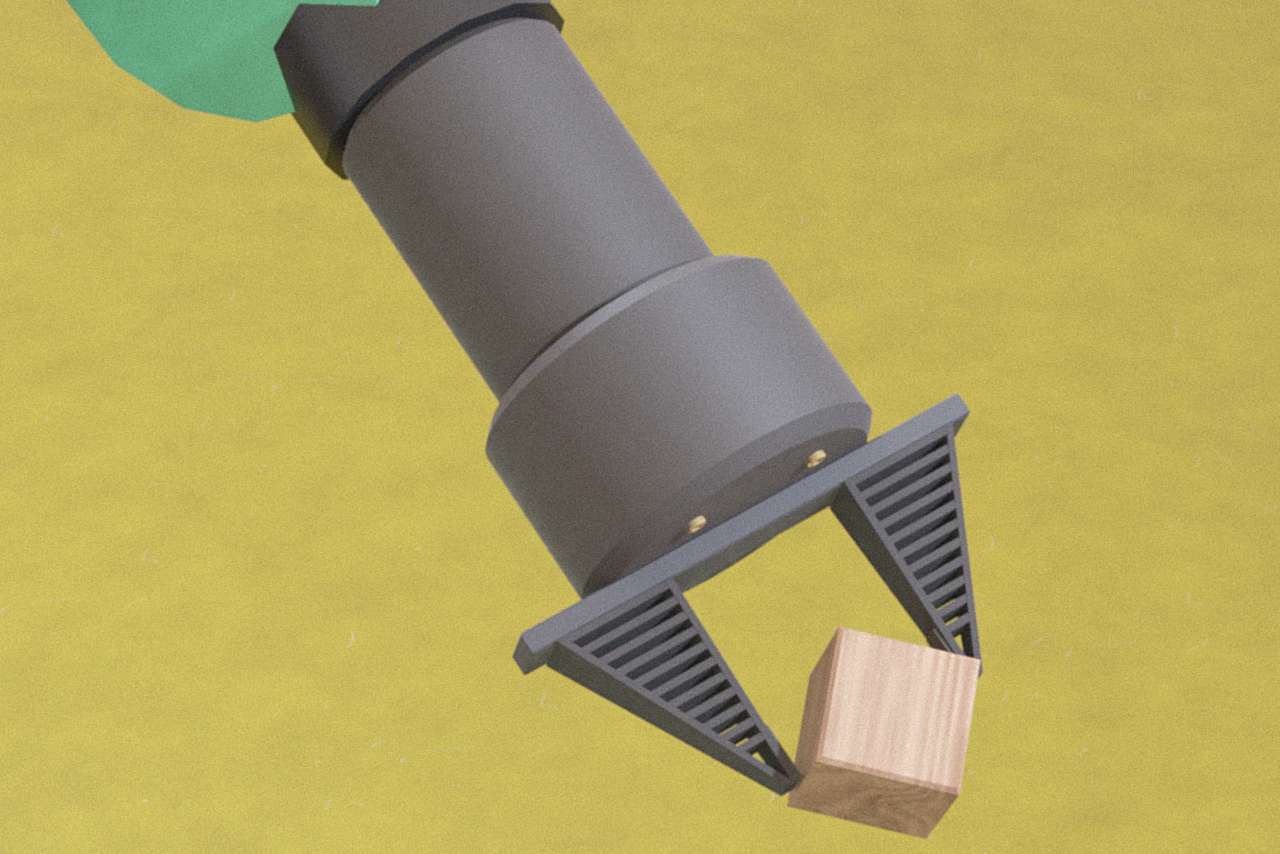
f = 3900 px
Let me know the depth of the cube at (884, 733). Round it. 0.9 meters.
Let me know the depth of the point at (495, 315). Round it. 0.9 meters.
Let me know the depth of the point at (730, 647). Round it. 3.0 meters.
Let me know the depth of the point at (636, 89). Round it. 3.7 meters.
Let me know the depth of the point at (757, 698). Round it. 2.9 meters.
